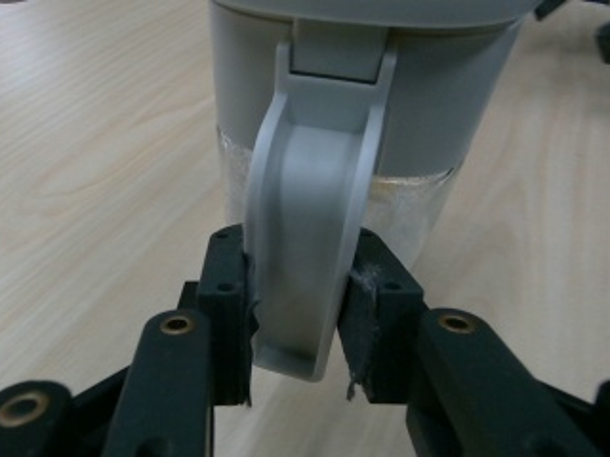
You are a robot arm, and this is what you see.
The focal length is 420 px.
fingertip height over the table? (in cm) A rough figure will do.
approx. 5 centimeters
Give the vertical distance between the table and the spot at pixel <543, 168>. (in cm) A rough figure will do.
approx. 0 centimeters
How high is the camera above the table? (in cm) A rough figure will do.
approx. 14 centimeters
